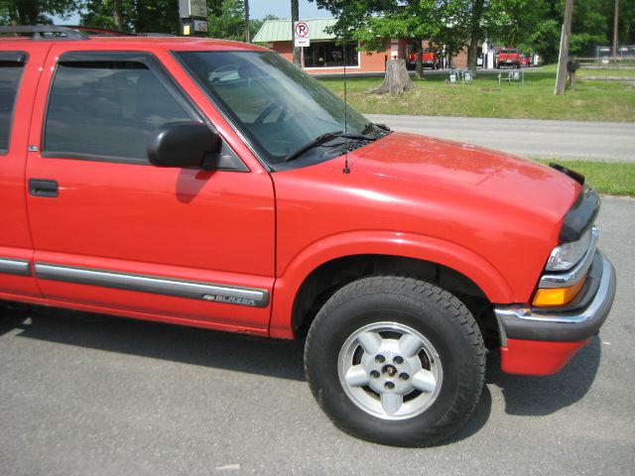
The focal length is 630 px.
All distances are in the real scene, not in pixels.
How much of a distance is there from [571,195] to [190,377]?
2.28 meters

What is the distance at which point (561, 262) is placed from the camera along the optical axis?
2.72 meters

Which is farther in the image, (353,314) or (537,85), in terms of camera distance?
(537,85)

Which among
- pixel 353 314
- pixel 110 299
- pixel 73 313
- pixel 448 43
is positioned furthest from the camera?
pixel 448 43

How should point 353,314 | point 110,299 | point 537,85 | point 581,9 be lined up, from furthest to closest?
point 581,9 → point 537,85 → point 110,299 → point 353,314

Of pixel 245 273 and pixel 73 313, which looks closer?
pixel 245 273

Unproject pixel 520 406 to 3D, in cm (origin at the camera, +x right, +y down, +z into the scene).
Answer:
(107, 88, 332)

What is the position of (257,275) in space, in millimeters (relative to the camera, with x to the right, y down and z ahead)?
(-292, 181, 3074)

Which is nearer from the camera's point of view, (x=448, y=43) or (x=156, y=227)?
(x=156, y=227)

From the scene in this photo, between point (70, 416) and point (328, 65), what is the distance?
55735mm

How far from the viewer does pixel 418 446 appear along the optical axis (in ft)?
9.67

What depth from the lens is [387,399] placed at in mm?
2951

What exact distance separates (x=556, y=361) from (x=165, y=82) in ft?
7.55

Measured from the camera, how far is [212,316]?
3213 mm

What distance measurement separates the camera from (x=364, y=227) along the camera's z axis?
2.82 metres

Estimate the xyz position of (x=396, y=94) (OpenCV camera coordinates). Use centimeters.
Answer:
(284, -516, 2272)

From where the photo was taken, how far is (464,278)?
2910 mm

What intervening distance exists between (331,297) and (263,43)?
2182 inches

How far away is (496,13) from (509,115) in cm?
1723

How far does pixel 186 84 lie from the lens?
3.16 m

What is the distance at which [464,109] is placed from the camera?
2111cm

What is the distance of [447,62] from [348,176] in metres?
61.1

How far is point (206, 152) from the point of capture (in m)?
3.05
